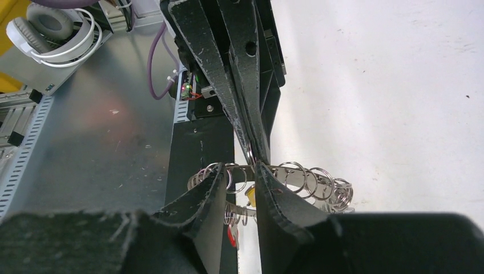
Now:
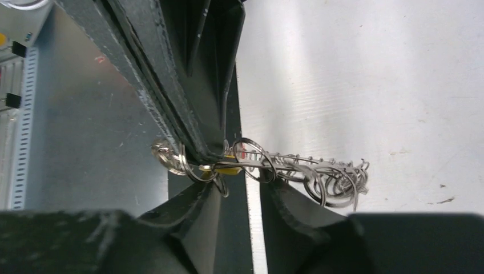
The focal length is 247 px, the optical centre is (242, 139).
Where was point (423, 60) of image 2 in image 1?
[372, 137]
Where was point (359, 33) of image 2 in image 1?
[328, 114]
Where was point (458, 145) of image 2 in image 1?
[402, 198]
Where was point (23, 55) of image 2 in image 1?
[38, 101]
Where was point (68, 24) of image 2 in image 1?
[89, 82]
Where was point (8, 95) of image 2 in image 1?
[13, 133]
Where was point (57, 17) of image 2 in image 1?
[78, 77]
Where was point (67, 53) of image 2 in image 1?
[81, 104]
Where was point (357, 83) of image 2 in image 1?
[327, 149]
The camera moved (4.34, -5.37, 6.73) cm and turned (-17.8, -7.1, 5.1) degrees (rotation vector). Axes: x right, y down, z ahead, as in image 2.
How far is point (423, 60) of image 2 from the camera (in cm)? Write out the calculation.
Match in image 1: (372, 137)
Lens distortion: small
Corrected for the turn = (372, 137) rotated by (17.8, 7.1, -5.1) degrees = (420, 39)
Disparity in y = 39 − 60 = -21 px
Pixels from centre = 39 − 139 = -100 px
Depth = (focal length × move down − pixels from centre × move ahead) ÷ disparity = (247 × (-5.37) − (-100) × 6.73) ÷ (-21) = (-1326.39 − (-673)) ÷ (-21) = -653.39 ÷ (-21) = 31.1 cm
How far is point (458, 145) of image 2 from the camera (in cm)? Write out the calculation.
Match in image 1: (402, 198)
Lens distortion: small
Corrected for the turn = (402, 198) rotated by (17.8, 7.1, -5.1) degrees = (448, 105)
Disparity in y = 105 − 145 = -40 px
Pixels from centre = 105 − 139 = -34 px
Depth = (focal length × move down − pixels from centre × move ahead) ÷ disparity = (247 × (-5.37) − (-34) × 6.73) ÷ (-40) = (-1326.39 − (-228.82)) ÷ (-40) = -1097.57 ÷ (-40) = 27.4 cm
